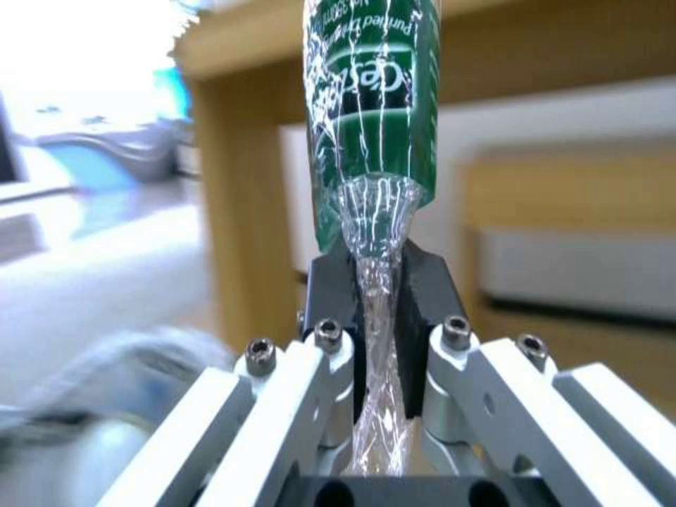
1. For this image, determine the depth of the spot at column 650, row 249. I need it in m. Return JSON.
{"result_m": 0.967}
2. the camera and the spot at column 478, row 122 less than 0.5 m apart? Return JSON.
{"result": false}
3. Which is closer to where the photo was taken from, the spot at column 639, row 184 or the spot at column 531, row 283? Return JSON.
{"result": "spot at column 639, row 184"}
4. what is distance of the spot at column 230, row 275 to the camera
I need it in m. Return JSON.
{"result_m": 0.925}
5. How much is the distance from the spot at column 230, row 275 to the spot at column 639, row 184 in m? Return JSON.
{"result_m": 0.859}
